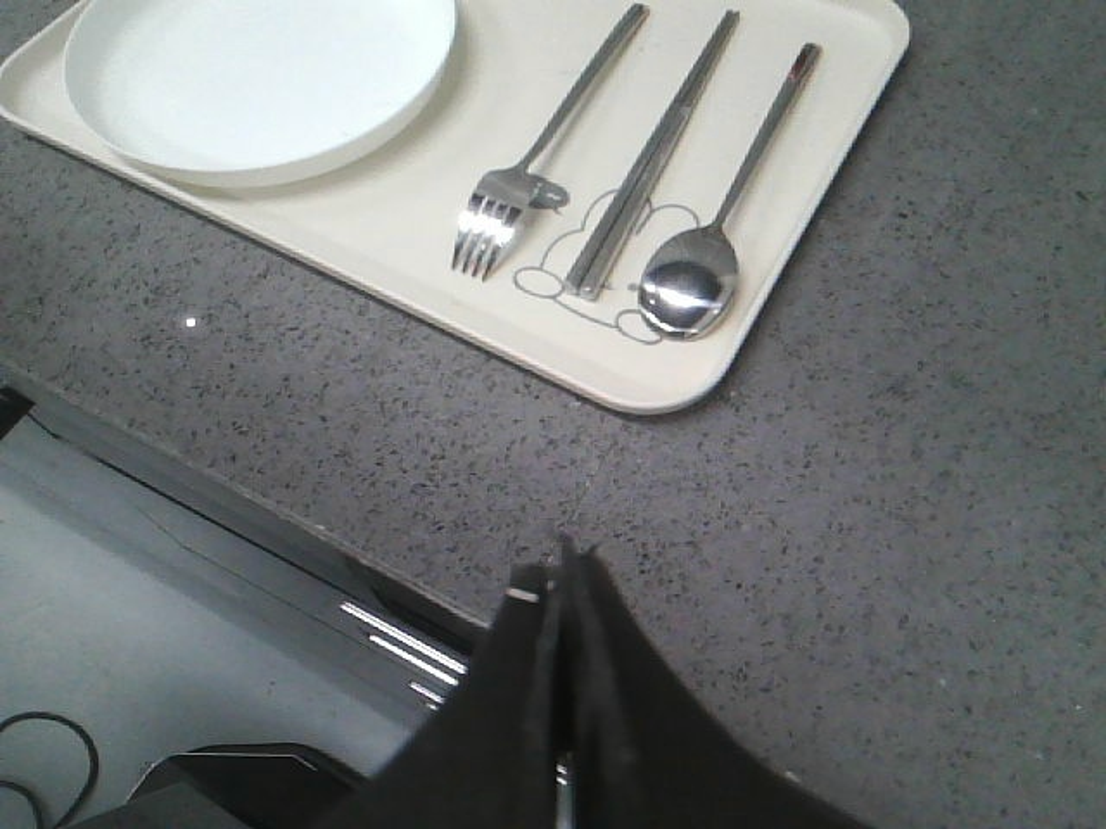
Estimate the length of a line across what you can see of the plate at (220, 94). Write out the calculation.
True size ≈ 16.7 cm
Edge pixels: (68, 93), (431, 93)
Apparent size = 431 - 68 = 363 px
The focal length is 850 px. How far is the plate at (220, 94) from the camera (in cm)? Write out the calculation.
Distance from the camera = focal length · true size / apparent size = 850 · 16.7 / 363 = 39.1 cm
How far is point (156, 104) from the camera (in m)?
0.40
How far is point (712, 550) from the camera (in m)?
0.29
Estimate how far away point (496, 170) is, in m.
0.36
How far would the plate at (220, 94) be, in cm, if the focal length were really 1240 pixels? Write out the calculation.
Distance from the camera = focal length · true size / apparent size = 1240 · 16.7 / 363 = 57.0 cm
